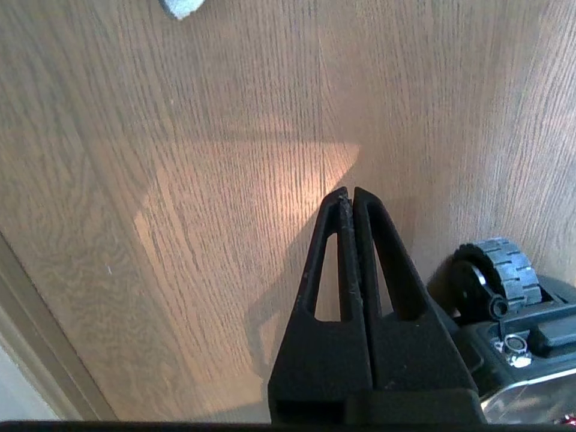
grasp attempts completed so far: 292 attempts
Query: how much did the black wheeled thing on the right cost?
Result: can't tell from the photo
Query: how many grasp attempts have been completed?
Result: 292 grasp attempts have been completed so far.
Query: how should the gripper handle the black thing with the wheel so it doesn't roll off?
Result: grip its body gently, not the wheel
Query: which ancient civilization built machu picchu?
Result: the inca
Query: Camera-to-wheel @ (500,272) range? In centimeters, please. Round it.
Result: Approximately 49 cm.
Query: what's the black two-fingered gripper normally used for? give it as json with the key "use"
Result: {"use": "grasping and moving objects"}
